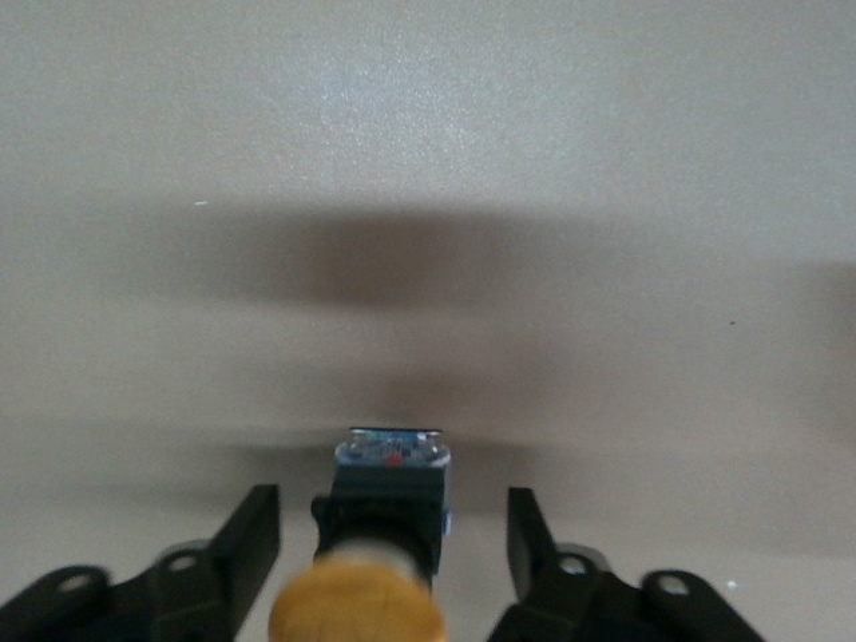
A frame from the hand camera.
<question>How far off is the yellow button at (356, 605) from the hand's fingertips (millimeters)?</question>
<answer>67 millimeters</answer>
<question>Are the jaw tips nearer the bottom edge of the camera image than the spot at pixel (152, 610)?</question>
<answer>no</answer>
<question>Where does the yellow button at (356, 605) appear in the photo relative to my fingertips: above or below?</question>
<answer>below</answer>
